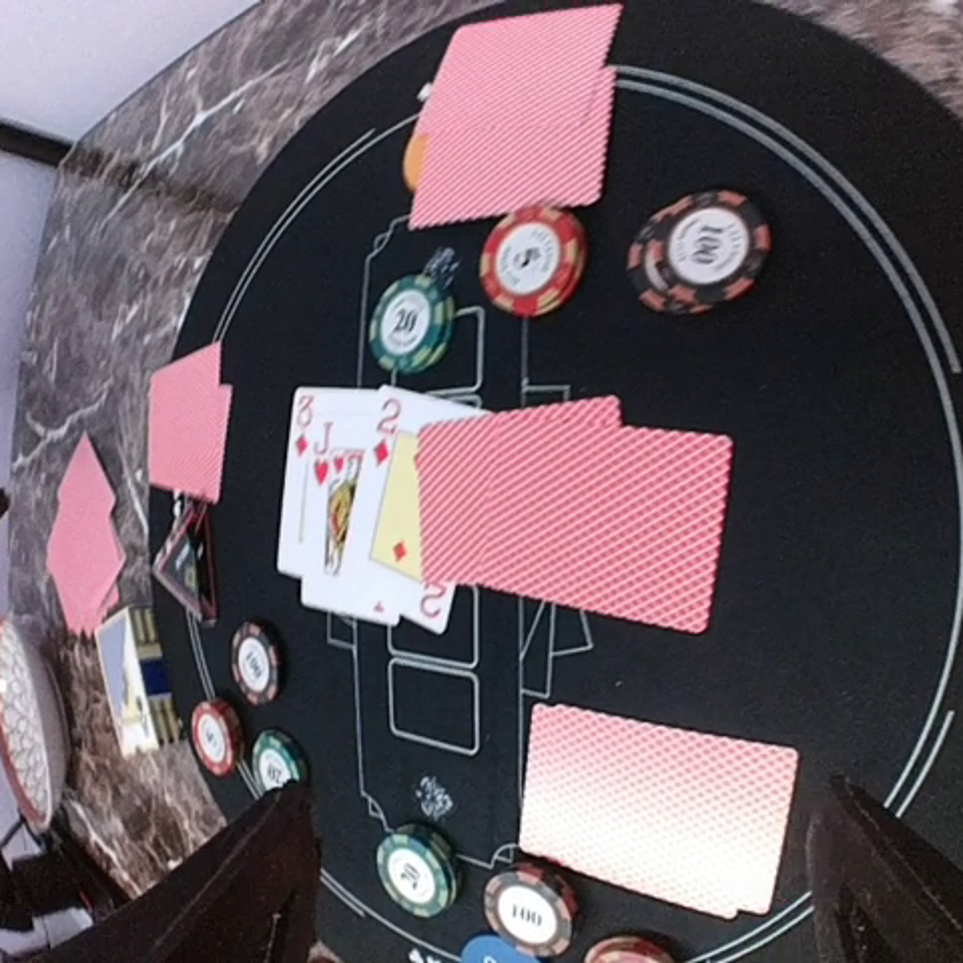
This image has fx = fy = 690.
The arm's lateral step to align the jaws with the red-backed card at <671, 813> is 4cm right.
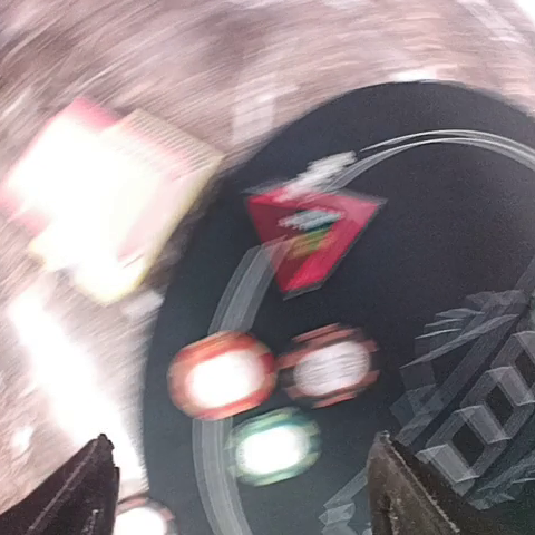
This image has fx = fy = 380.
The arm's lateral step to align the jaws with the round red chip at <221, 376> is 1cm left.
